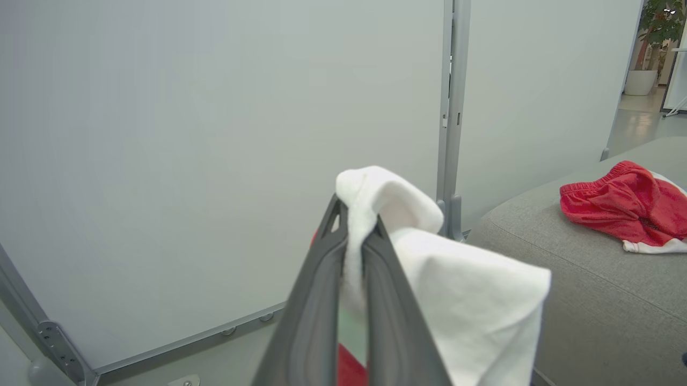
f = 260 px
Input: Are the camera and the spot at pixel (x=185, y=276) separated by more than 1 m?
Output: No.
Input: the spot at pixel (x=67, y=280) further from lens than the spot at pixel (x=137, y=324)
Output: No.
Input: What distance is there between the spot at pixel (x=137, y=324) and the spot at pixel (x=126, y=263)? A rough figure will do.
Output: Roughly 0.15 m.
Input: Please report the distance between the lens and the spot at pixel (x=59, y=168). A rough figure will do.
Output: Roughly 0.40 m.
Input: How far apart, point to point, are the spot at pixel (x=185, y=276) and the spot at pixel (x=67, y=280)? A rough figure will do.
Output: Roughly 0.20 m.
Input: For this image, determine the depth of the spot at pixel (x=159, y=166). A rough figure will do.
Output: Roughly 0.47 m.
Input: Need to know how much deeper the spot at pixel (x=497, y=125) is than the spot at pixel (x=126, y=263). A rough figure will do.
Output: Roughly 0.33 m.
